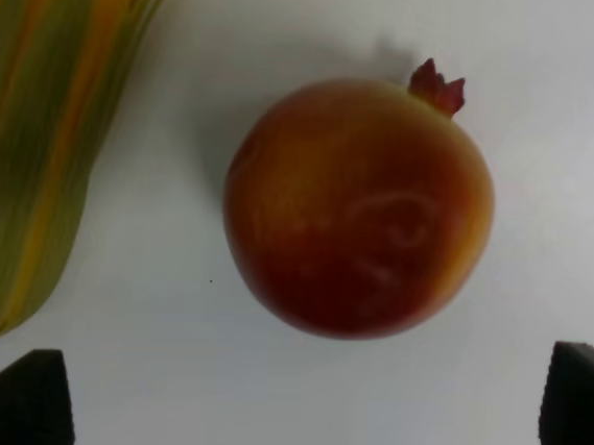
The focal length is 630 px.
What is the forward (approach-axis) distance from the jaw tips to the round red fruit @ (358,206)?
roughly 4.5 cm
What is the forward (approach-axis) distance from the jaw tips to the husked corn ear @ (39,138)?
roughly 9.4 cm
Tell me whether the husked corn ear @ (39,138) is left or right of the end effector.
left
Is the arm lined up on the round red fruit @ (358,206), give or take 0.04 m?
yes
